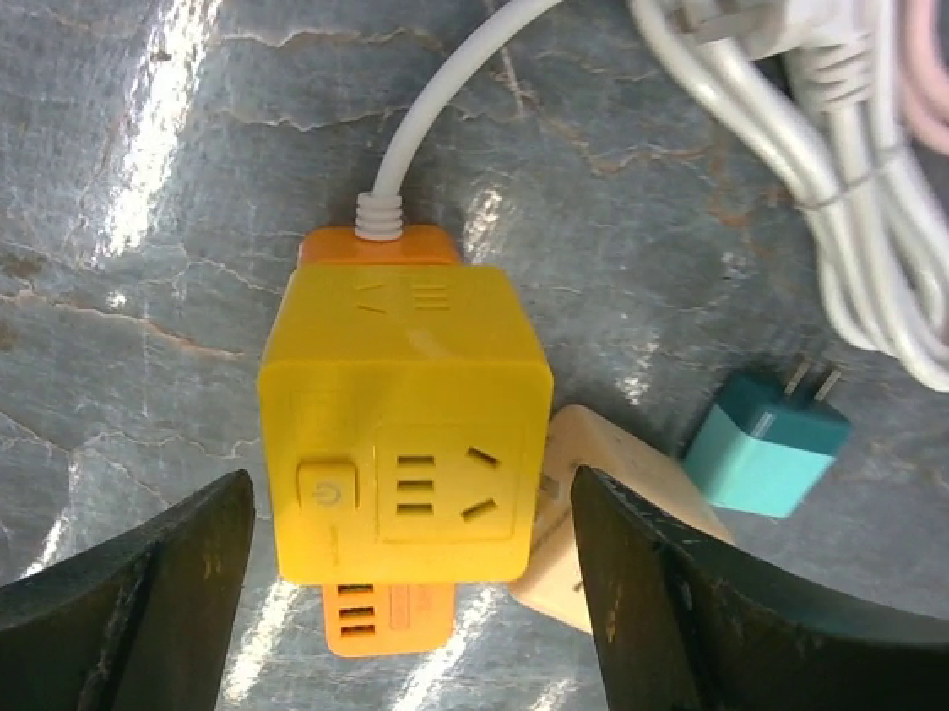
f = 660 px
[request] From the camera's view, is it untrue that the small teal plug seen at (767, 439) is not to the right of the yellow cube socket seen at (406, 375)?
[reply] yes
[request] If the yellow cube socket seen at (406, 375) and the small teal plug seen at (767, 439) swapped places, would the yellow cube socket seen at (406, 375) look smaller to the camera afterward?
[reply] yes
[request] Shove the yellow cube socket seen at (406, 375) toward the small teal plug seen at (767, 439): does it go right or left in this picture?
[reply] right
